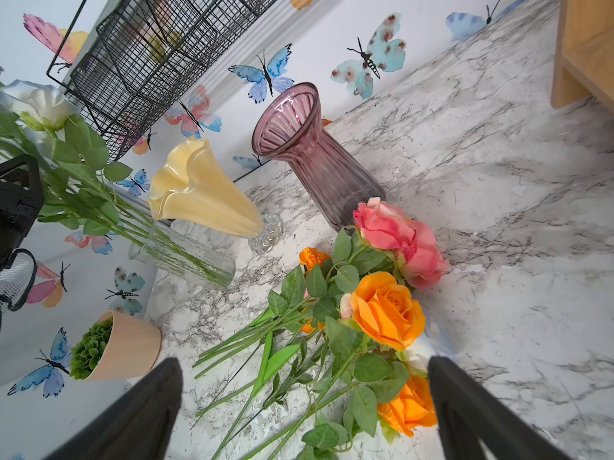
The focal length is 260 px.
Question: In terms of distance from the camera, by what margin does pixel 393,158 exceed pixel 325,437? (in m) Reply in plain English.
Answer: Approximately 0.159 meters.

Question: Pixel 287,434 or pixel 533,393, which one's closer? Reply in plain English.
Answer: pixel 533,393

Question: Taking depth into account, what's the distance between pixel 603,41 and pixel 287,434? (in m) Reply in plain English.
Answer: Looks like 0.561 meters.

